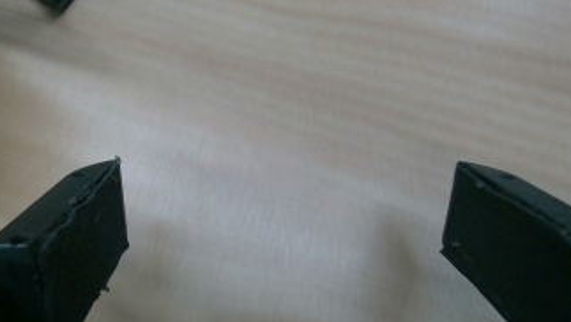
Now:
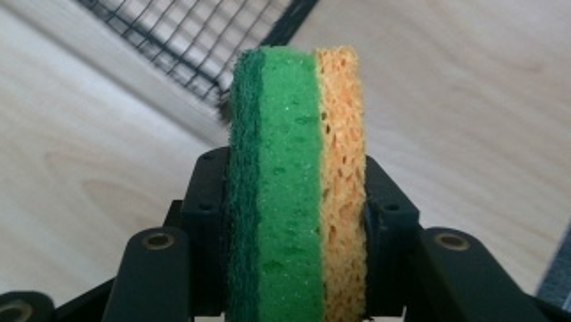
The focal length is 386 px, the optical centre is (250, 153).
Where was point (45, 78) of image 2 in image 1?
out of view
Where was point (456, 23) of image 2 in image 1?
out of view
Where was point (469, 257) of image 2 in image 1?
on the gripper
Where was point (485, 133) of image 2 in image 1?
out of view
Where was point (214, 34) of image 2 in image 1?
out of view
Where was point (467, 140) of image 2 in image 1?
out of view
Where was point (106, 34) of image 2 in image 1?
out of view
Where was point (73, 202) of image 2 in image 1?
out of view
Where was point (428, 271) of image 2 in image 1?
on the gripper
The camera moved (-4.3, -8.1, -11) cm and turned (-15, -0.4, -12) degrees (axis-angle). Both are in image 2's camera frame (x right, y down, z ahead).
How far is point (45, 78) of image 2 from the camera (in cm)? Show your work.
Same point in image 1: out of view, so can't triangulate
Estimated depth ≈ 23.3 cm
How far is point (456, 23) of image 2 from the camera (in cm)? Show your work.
Same point in image 1: out of view, so can't triangulate
Estimated depth ≈ 25.1 cm
